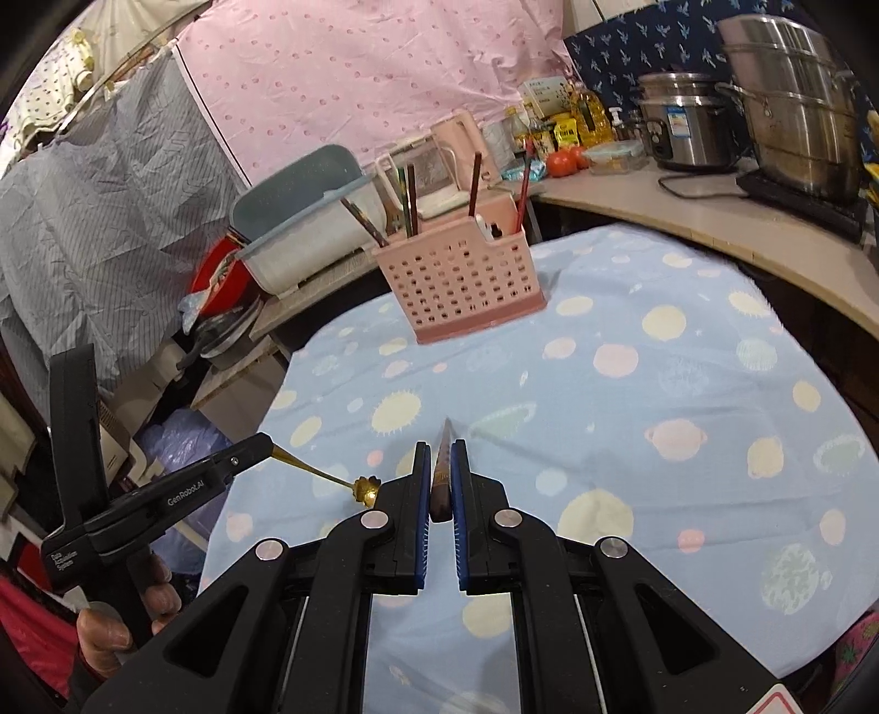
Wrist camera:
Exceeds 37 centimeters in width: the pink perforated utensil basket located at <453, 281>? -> No
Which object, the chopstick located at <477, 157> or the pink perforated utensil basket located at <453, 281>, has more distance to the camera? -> pink perforated utensil basket
